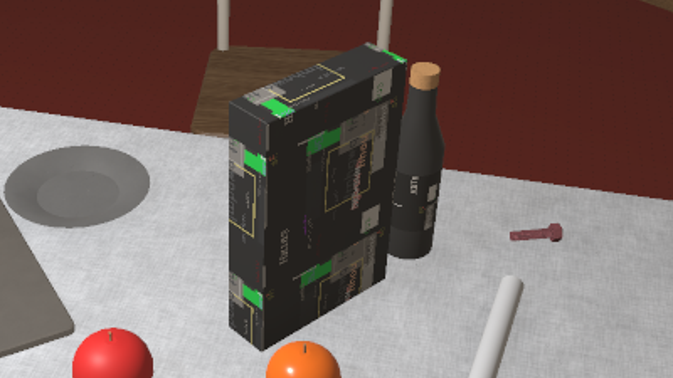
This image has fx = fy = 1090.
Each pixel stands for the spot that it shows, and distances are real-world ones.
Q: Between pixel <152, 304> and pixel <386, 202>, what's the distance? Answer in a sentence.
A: I get 10.8 inches.
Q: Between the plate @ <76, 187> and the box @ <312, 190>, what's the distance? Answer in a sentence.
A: I get 16.2 inches.
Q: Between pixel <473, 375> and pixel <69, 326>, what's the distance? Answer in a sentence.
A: I get 16.2 inches.
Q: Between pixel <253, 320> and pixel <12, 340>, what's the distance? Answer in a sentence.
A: I get 9.8 inches.
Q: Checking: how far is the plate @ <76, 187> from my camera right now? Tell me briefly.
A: Maybe 52.7 inches.
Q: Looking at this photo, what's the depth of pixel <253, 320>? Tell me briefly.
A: Close to 43.7 inches.
